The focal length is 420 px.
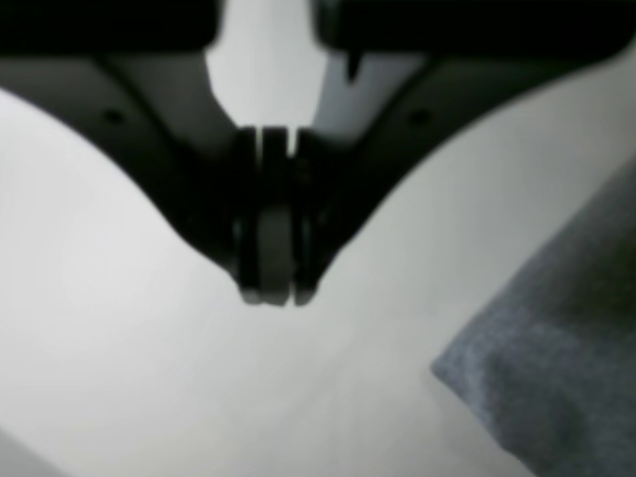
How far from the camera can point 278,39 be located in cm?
21.3

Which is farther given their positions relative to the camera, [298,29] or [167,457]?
[167,457]

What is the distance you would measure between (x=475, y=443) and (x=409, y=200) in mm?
155

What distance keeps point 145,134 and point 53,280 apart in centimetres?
26.3

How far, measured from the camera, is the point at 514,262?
23.8 centimetres

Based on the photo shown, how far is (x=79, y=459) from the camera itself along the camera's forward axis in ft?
1.027

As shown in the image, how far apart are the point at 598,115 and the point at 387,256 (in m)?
0.114

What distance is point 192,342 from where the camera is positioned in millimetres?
272

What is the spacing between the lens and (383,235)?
23.9 cm

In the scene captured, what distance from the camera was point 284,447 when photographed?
28.9 cm

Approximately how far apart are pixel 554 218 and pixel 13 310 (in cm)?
33.8

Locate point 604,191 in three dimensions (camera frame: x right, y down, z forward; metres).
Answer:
(0.135, -0.022, 0.224)

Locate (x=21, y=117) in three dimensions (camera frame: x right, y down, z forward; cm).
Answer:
(-17.7, -7.2, 23.7)

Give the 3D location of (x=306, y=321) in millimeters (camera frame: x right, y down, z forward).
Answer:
(-7, 51, 259)

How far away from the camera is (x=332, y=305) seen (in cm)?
25.5

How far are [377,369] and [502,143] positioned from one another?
0.468 ft

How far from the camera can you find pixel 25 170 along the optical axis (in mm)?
247

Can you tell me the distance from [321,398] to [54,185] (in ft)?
0.706

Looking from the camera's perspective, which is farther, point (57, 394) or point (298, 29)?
point (57, 394)

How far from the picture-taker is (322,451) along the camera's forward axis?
0.287 metres
